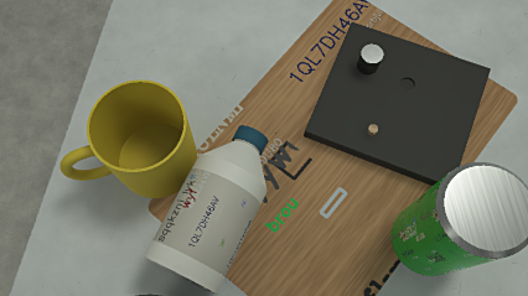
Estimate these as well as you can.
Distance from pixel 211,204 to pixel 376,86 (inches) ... 8.2
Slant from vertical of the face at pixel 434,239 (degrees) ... 0
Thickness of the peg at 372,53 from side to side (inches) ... 0.8
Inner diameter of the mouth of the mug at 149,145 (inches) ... 3.0
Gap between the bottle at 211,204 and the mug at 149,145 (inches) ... 0.2
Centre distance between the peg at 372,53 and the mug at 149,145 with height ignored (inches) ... 8.9
